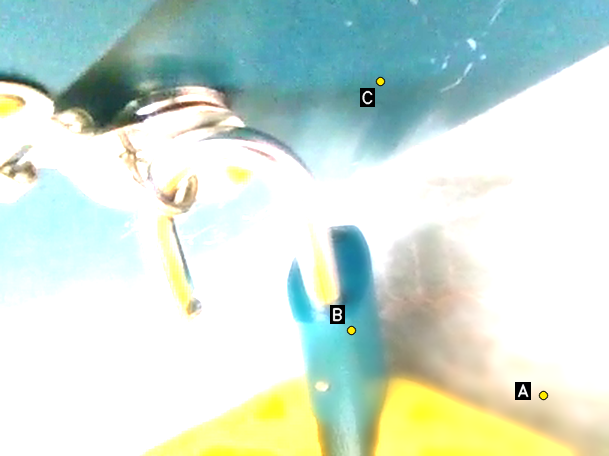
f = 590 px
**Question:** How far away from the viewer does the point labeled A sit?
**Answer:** 8.1cm.

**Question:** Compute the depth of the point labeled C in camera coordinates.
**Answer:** 7.4cm.

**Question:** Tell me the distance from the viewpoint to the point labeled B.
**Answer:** 7.5cm.

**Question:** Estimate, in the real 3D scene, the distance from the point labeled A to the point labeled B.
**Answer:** 3.0cm.

